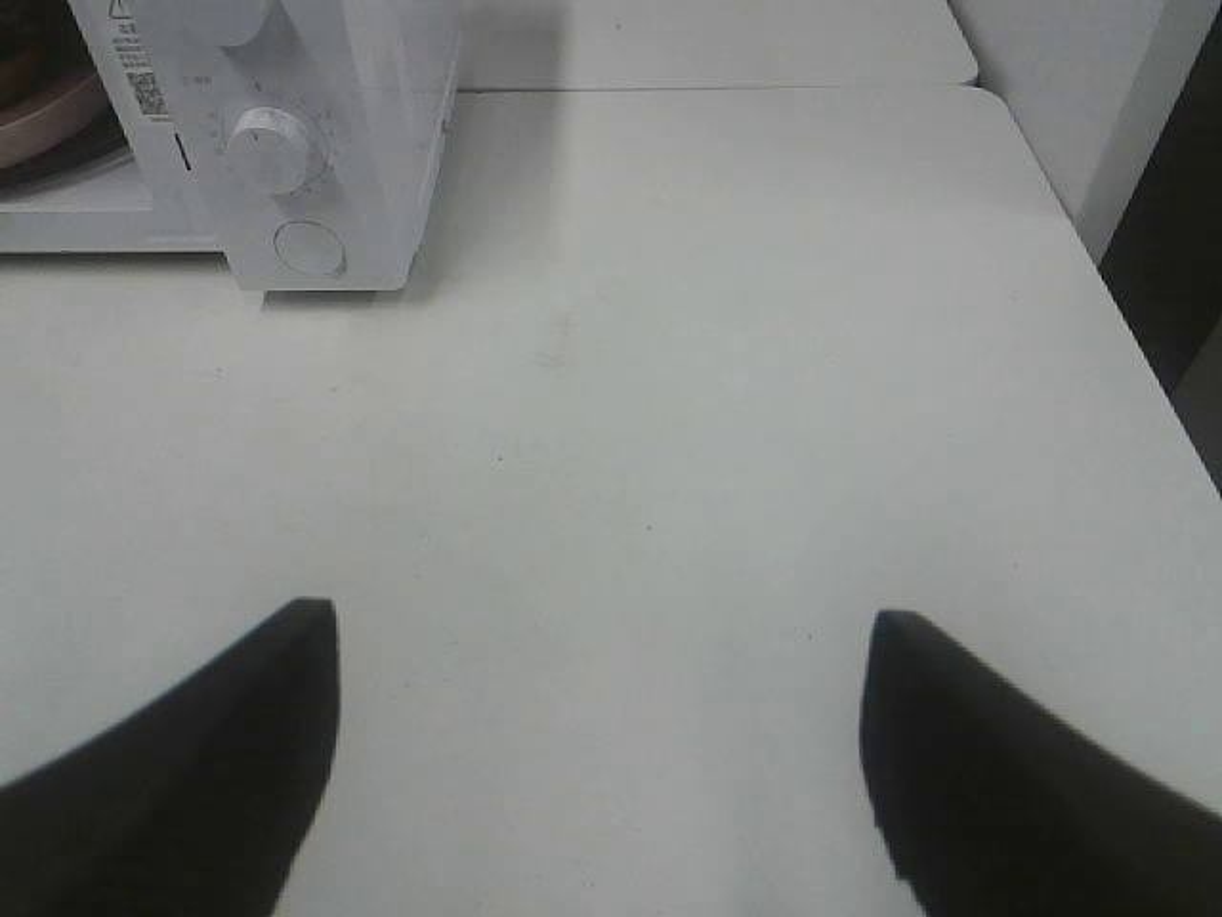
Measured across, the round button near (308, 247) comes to 0.03 m.
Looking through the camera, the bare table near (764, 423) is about 0.46 m away.
